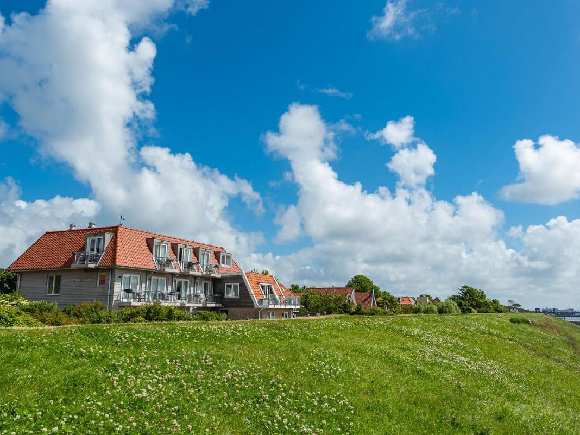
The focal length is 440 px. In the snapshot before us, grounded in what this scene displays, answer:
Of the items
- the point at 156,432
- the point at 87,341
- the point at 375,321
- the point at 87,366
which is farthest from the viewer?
the point at 375,321

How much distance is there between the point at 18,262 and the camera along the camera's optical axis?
4978 cm

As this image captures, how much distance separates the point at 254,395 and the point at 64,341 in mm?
7351

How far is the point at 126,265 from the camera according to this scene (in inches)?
1762

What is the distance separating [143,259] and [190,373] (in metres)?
36.8

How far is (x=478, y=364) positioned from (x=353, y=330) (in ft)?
24.1

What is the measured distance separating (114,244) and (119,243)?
430mm

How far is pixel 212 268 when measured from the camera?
5737 cm

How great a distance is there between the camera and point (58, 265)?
154 ft

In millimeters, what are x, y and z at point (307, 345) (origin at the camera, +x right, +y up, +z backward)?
(787, -5841, -19913)

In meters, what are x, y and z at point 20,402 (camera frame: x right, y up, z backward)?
(-5.87, -4.03, -9.76)

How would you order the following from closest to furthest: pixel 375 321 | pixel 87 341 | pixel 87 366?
pixel 87 366
pixel 87 341
pixel 375 321

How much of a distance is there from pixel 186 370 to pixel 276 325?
11830mm

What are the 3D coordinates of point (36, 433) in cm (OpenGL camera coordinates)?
(-497, -425, -880)

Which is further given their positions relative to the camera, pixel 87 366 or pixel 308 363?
pixel 308 363

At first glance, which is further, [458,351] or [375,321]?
[375,321]

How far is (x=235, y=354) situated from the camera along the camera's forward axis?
54.9ft

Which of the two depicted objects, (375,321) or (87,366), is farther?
(375,321)

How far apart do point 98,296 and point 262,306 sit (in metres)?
20.4

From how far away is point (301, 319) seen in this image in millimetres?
35322

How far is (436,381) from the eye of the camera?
57.5ft

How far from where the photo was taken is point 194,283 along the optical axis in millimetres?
56143

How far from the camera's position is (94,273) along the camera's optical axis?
45.4 m
